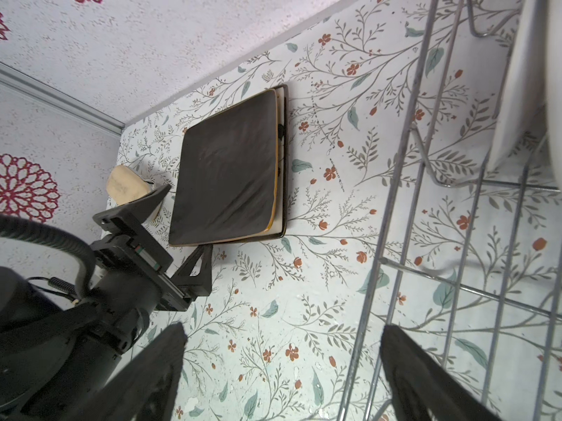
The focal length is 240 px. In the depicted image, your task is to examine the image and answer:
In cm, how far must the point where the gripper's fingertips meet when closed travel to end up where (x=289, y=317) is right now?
19.9

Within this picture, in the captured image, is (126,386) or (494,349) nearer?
(126,386)

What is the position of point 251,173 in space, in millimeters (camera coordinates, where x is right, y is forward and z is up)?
(-41, 330, 48)

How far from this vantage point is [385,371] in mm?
91

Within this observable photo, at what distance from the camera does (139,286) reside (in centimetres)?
22.7

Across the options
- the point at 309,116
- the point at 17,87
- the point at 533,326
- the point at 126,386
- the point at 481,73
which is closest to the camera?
the point at 126,386

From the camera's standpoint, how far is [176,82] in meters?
0.55

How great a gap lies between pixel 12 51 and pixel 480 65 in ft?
2.65

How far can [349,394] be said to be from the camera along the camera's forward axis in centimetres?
22.5

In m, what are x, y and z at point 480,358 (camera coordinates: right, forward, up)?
(0.158, 0.187, -0.110)

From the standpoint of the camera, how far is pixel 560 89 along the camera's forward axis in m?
0.09

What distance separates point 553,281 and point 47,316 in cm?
35.2

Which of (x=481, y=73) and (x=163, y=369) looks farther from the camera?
(x=481, y=73)

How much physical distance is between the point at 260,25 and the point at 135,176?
0.36 m

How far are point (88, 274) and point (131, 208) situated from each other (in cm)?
6.4

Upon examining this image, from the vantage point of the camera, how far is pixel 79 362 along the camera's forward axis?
0.582 feet

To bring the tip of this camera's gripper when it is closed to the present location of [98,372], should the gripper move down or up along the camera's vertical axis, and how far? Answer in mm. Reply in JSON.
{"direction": "down", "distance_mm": 69}

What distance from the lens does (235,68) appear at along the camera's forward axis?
1.441 feet

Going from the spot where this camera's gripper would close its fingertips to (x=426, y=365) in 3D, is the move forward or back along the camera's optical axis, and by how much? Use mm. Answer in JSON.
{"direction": "back", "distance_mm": 25}

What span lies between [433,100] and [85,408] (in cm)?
31.7

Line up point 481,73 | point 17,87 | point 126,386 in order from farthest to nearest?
point 17,87, point 481,73, point 126,386

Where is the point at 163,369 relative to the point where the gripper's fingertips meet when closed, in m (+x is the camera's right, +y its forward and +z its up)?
(-0.040, -0.013, -0.003)

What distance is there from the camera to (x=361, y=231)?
10.06 inches

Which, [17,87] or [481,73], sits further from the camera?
[17,87]

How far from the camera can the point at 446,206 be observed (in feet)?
0.72

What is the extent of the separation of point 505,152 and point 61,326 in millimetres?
290

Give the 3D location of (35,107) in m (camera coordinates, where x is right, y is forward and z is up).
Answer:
(-0.601, 0.579, 0.238)
